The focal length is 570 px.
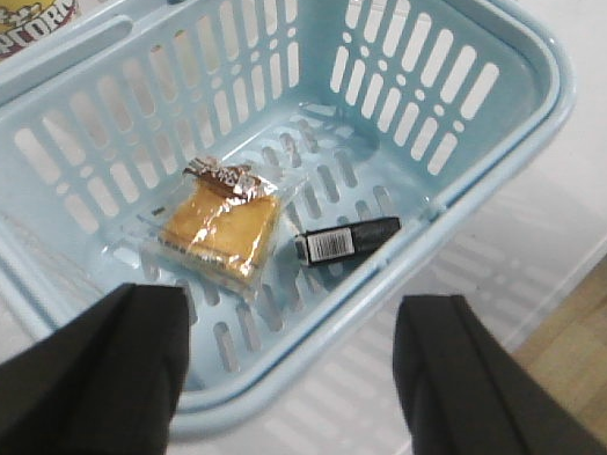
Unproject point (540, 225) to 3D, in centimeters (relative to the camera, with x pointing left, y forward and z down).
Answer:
(-20.1, 48.5, -0.2)

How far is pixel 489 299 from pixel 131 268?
11.15 inches

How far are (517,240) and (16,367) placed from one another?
17.85 inches

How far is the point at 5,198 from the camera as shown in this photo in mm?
314

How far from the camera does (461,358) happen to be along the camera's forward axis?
9.5 cm

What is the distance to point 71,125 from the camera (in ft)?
1.122

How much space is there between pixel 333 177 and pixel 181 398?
0.281m

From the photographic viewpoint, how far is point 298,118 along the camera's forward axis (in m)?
0.510

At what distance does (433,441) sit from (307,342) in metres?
0.165

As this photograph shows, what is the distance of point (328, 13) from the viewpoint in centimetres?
43.0

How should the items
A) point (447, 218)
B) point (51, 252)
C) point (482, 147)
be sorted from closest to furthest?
point (447, 218) → point (51, 252) → point (482, 147)

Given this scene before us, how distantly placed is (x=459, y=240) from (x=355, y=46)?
0.180 metres

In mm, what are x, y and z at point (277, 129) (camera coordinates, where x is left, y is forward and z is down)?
(23, 504, -88)

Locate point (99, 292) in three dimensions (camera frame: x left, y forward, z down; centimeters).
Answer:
(14.8, 41.4, 4.7)

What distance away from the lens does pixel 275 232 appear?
44.4cm

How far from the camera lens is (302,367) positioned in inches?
9.90

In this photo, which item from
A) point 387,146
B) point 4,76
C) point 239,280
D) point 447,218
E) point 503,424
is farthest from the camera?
point 387,146

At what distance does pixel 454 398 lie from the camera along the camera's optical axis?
0.086 metres

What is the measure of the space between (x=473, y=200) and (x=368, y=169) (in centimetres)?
21.7

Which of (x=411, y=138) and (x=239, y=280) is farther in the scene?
(x=411, y=138)

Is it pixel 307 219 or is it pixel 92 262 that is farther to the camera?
pixel 307 219

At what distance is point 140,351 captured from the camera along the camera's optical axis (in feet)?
0.314

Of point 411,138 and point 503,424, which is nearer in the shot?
point 503,424
